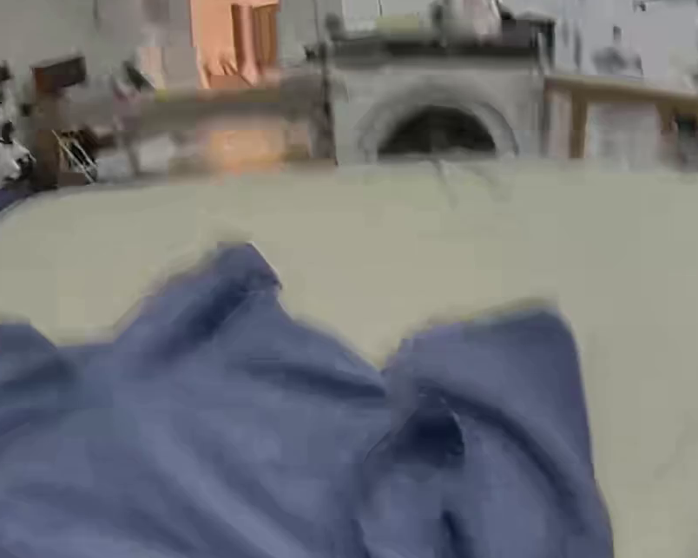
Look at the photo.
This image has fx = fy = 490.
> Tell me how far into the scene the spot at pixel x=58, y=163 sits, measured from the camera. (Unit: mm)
Close to 4246 mm.
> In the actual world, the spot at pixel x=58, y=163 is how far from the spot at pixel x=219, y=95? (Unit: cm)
That's roughly 373.8 cm.
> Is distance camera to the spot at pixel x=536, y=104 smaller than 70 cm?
no
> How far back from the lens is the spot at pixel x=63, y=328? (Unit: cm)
48.4 cm from the camera.
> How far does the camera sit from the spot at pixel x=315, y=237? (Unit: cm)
The spot at pixel x=315, y=237 sits about 62.7 cm away.
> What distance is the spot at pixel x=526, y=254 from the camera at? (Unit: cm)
Roughly 53.0 cm.
